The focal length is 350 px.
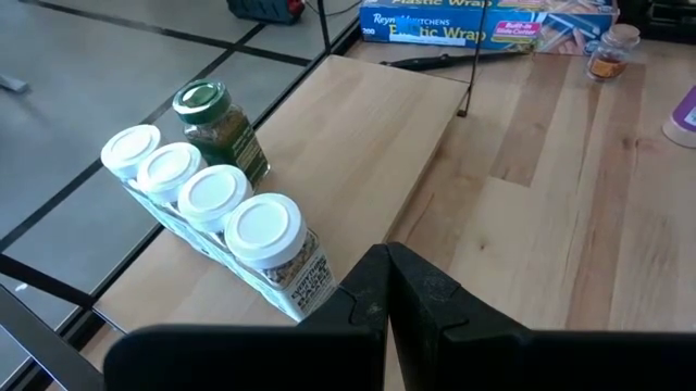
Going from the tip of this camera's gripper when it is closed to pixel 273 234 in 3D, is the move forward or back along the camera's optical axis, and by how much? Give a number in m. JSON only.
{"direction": "forward", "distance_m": 0.084}

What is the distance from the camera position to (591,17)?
450 millimetres

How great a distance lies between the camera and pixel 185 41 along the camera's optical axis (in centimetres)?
234.6

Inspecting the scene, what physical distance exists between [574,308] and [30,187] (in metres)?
2.20

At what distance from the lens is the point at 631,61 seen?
0.47 meters

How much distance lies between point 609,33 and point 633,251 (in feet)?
0.92

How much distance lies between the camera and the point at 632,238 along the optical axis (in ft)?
1.06

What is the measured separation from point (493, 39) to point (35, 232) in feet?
6.13

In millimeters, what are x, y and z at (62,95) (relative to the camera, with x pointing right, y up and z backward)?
(-1769, 634, -2138)

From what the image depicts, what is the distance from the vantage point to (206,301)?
0.966ft

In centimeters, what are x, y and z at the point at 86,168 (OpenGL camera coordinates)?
(-128.5, 14.2, -169.5)

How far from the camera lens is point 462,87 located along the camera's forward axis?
410 millimetres

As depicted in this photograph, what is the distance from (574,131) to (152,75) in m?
2.37

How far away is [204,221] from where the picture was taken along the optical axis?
20.8 cm

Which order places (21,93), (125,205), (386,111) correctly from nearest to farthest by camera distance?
(386,111) → (125,205) → (21,93)

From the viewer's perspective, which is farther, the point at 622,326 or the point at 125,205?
the point at 125,205

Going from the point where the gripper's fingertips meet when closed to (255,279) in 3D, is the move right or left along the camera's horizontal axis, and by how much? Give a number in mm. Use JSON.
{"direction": "left", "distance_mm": 72}

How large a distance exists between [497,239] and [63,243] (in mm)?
1717

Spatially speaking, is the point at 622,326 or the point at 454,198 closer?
the point at 622,326

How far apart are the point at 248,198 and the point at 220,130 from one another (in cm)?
10.2

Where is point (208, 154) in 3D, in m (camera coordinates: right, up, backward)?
(-0.123, 0.038, -0.305)

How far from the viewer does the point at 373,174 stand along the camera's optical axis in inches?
13.78

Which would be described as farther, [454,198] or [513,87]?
[513,87]

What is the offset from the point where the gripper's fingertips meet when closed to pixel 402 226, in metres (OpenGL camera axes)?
(0.044, -0.010, -0.253)

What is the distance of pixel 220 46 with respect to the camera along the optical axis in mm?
2251

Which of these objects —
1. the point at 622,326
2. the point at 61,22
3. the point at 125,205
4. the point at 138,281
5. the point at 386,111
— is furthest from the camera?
the point at 61,22

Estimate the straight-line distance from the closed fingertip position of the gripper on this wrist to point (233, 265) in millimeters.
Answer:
175
